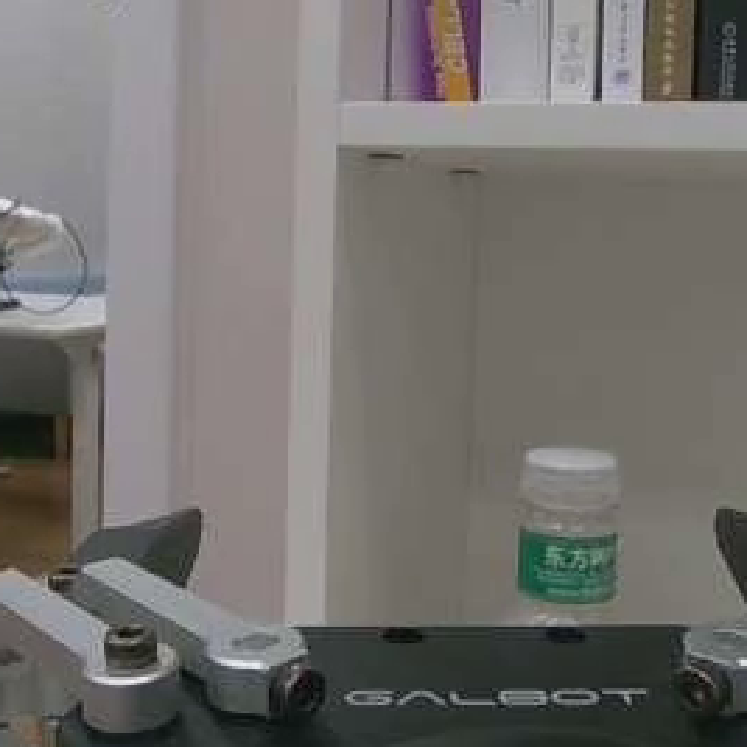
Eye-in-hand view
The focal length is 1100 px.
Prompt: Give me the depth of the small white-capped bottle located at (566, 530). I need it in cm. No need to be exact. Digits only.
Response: 43

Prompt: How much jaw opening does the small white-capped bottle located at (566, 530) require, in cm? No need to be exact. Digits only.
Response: 4

